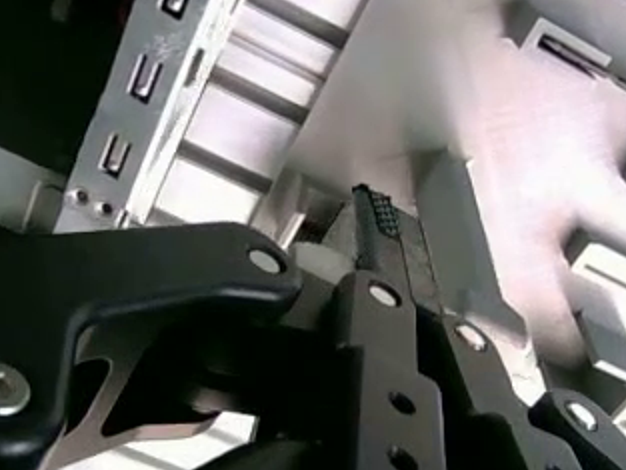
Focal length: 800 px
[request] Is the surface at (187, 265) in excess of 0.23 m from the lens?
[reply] no
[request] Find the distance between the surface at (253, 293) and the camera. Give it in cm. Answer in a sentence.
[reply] The surface at (253, 293) is at a depth of 11.0 cm.
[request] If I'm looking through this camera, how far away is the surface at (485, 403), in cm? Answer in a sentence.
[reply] Seen from the camera, the surface at (485, 403) lies at a depth of 11.1 cm.
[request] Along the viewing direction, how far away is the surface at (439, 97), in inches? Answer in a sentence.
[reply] The distance between the lens and the surface at (439, 97) is 14.1 in.
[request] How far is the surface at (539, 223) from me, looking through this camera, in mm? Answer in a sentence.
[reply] The depth of the surface at (539, 223) is 383 mm.
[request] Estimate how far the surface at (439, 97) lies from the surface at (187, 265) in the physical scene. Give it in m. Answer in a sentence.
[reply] The direct distance between the surface at (187, 265) and the surface at (439, 97) works out to 0.268 m.
